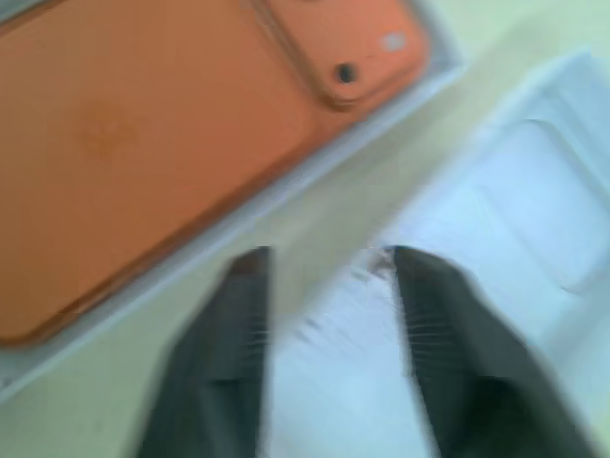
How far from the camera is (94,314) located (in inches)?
4.31

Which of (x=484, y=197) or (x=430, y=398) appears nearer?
(x=430, y=398)

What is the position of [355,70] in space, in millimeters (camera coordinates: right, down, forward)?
(16, -49, 122)

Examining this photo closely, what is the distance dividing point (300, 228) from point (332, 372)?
4.9 cm

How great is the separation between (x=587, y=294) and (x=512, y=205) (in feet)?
0.15

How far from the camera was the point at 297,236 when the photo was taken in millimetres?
132

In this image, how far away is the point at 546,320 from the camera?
0.502ft

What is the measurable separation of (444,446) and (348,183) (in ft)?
0.29

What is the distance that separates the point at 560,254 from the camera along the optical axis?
0.16 meters

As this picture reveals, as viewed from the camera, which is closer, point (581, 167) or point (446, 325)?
point (446, 325)

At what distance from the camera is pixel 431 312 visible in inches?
2.97

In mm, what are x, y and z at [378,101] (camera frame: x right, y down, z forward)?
(24, -41, 128)

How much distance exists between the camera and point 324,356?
12.9 cm

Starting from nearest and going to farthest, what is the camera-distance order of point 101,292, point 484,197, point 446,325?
point 446,325, point 101,292, point 484,197

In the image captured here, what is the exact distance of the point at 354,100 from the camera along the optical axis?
122 mm

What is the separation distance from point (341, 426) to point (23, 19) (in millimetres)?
150

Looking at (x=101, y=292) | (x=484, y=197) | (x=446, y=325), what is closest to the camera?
(x=446, y=325)

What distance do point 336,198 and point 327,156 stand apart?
0.01m

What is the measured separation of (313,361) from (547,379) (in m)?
0.08

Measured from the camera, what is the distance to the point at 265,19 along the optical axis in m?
0.12

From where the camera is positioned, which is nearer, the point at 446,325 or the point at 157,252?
the point at 446,325

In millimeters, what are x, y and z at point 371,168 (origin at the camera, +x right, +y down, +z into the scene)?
(24, -22, 141)

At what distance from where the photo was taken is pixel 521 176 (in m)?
0.16
